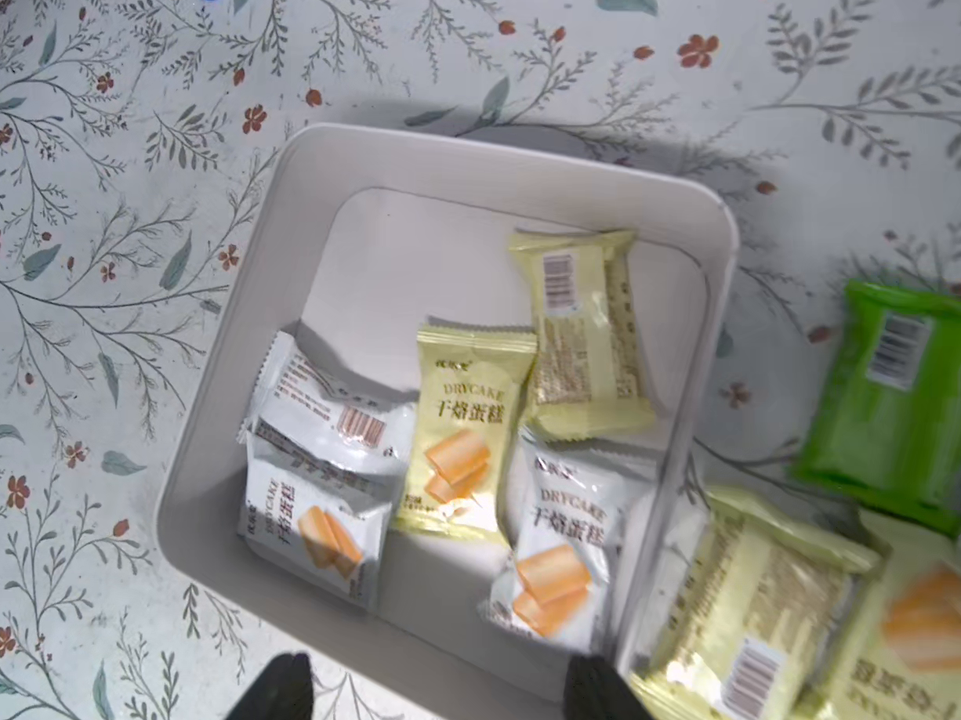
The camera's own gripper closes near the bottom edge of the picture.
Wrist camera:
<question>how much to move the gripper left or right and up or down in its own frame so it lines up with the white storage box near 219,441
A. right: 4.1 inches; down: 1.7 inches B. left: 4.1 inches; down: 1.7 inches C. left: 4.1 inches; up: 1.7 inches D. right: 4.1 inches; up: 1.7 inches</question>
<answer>B</answer>
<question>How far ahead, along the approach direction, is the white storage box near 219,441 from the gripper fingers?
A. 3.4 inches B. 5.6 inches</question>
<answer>B</answer>
